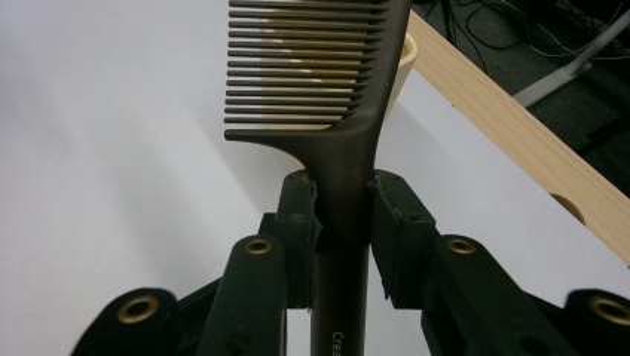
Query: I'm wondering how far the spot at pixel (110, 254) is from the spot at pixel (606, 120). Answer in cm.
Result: about 170.5 centimetres
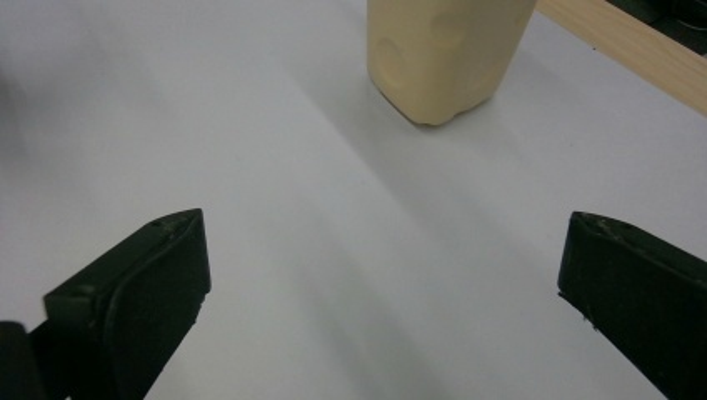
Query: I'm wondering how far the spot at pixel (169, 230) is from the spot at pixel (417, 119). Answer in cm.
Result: about 20.5 centimetres
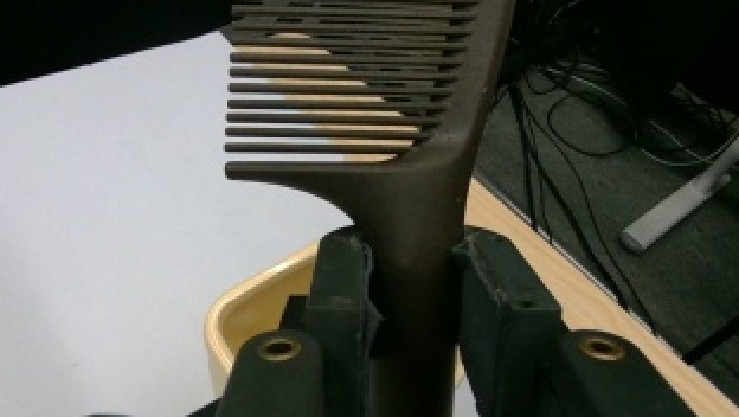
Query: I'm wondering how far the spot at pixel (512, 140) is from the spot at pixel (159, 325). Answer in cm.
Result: about 137.1 centimetres
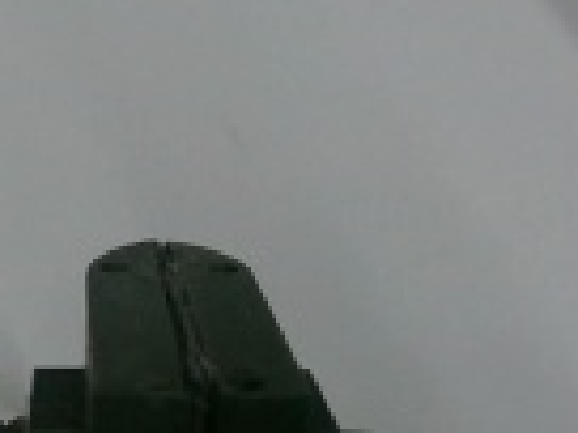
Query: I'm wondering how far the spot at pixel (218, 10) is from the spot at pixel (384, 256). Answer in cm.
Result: about 5.7 centimetres
